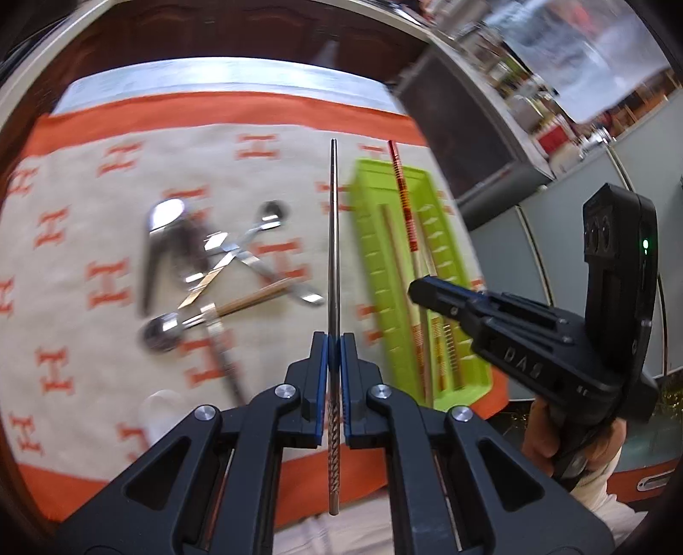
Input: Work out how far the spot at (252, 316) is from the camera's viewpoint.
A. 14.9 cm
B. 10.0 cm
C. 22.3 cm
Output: C.
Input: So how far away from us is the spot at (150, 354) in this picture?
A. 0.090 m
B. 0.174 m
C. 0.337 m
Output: B.
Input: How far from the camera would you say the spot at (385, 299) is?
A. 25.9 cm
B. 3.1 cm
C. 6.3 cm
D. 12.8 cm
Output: A.
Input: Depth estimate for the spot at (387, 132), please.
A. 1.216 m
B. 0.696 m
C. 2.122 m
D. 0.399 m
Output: D.
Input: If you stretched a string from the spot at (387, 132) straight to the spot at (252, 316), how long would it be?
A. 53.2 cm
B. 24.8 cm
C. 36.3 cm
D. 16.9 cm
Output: C.
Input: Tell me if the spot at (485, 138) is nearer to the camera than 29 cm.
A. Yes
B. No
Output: B.
